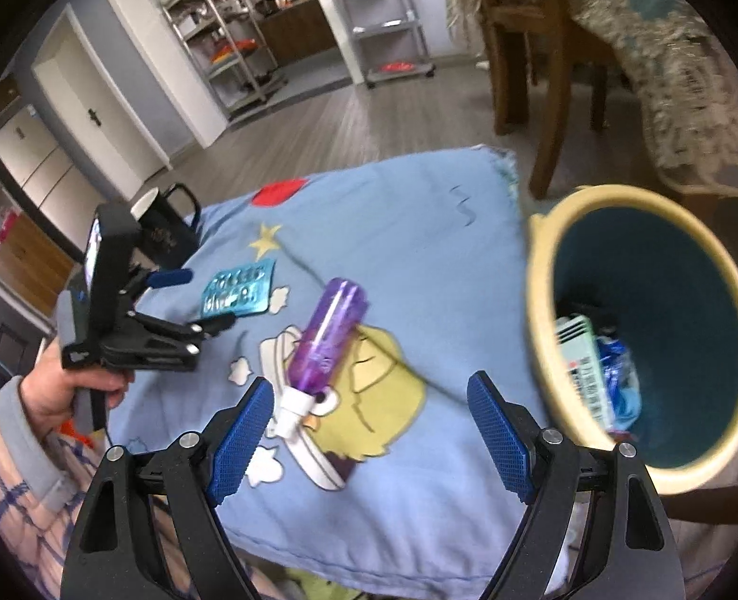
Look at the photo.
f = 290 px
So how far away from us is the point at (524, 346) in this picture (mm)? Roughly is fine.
177

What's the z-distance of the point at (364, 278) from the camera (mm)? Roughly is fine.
253

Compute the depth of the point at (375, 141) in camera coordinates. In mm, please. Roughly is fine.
848

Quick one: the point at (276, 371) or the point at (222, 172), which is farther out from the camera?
point at (222, 172)

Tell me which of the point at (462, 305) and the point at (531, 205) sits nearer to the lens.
point at (462, 305)

